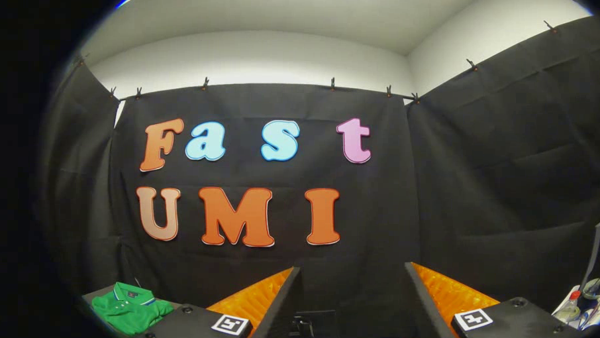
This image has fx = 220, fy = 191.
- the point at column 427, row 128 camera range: 114.6 centimeters
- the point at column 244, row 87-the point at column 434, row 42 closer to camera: The point at column 244, row 87
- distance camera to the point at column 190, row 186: 108.3 centimeters
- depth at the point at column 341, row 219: 107.1 centimeters
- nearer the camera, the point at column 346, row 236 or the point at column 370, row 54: The point at column 346, row 236
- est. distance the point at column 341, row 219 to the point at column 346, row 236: 11.0 centimeters
